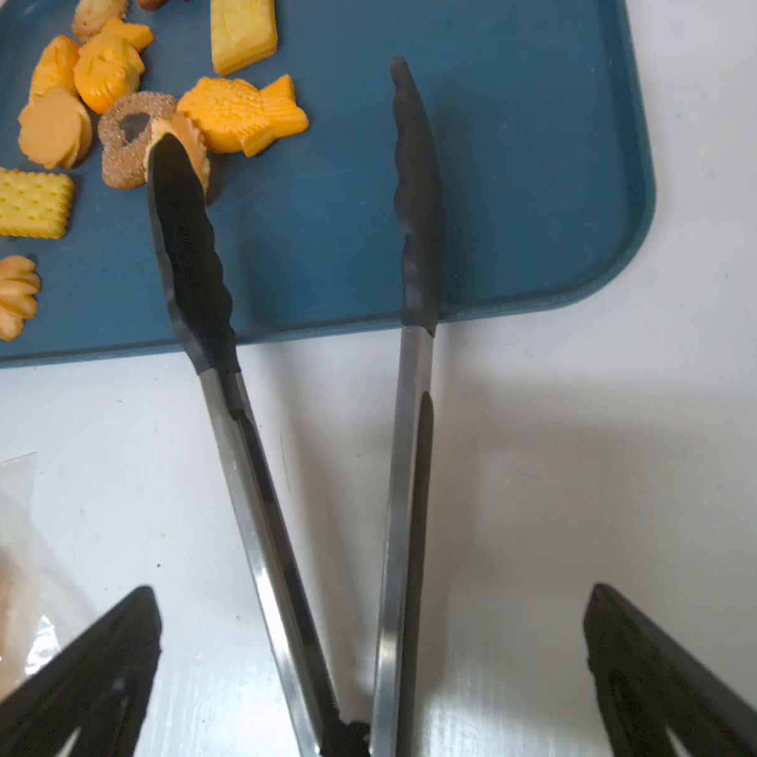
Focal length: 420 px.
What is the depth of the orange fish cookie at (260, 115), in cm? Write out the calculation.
Physical span ≈ 5.5 cm
Endpoints: (191, 118), (305, 114)
Span in pixels = √((305 - 191)² + (118 - 114)²) = 114 px
Depth = focal length · physical span / span in pixels = 420 · 5.5 / 114 = 20.3 cm
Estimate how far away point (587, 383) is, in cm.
14.0
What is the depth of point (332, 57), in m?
0.208
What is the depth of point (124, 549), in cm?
17.7
